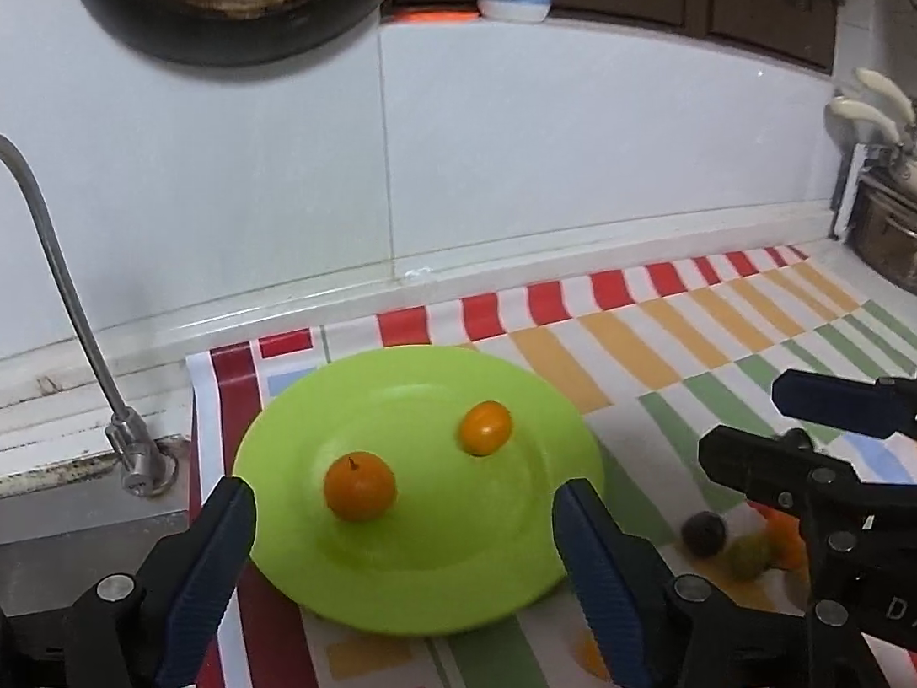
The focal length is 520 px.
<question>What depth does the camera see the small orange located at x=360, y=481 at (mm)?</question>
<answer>270 millimeters</answer>
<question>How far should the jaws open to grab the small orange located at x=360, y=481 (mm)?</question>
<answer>39 millimeters</answer>
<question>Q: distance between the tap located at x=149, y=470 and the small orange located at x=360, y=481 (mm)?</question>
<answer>146 millimeters</answer>
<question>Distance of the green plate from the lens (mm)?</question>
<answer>265 millimeters</answer>
